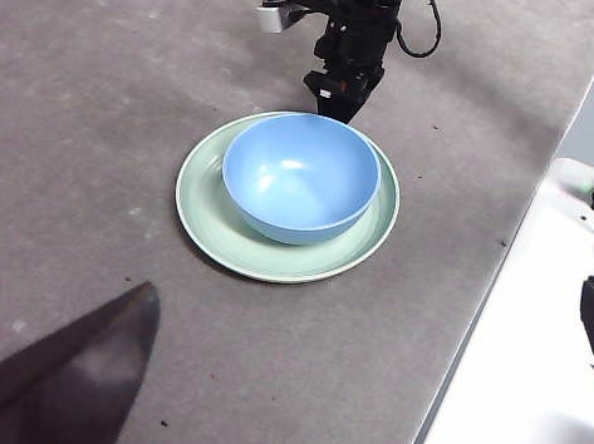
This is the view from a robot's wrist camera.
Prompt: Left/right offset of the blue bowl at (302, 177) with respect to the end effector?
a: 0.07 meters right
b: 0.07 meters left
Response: b

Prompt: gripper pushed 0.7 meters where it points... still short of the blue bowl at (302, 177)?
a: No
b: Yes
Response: a

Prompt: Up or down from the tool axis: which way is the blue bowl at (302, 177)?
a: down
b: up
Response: a

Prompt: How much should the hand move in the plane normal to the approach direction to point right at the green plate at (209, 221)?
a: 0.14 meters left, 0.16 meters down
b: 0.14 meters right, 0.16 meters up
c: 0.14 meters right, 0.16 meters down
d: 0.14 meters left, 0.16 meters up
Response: a

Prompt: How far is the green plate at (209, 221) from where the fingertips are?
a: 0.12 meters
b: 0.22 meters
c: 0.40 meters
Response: c

